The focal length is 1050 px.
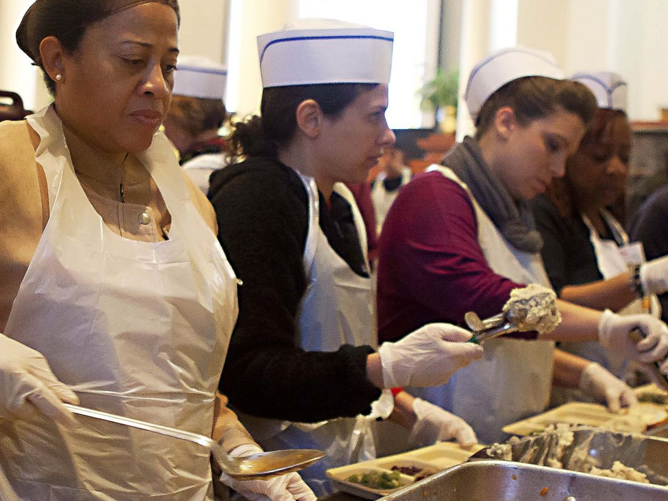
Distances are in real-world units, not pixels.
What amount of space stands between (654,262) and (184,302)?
2.22 meters

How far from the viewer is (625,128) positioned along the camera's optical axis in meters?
4.26

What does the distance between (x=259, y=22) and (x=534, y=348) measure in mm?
4760

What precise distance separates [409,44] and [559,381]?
10705 mm

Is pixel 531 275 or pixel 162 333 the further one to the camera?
pixel 531 275

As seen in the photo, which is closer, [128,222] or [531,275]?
[128,222]

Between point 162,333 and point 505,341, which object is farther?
point 505,341

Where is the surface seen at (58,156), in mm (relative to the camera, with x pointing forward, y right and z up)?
(1764, -471, 162)

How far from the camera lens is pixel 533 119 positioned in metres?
3.03

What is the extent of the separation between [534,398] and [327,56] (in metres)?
1.13

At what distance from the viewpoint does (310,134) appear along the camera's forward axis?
101 inches

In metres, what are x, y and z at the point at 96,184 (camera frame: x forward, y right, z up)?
(1.85, -0.42, 0.12)

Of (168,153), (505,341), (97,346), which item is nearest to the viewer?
(97,346)

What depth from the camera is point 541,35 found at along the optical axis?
13.5 m

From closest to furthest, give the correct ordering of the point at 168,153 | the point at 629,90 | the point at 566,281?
the point at 168,153 < the point at 566,281 < the point at 629,90

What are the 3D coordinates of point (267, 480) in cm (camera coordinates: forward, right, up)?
(183, -12, -40)

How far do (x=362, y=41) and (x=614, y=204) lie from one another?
7.22ft

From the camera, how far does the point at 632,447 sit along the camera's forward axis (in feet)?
7.45

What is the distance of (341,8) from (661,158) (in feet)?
23.1

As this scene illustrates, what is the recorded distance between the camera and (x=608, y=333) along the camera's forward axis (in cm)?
284

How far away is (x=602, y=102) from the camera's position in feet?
15.1

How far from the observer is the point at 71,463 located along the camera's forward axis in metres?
1.66

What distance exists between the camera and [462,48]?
1107 centimetres
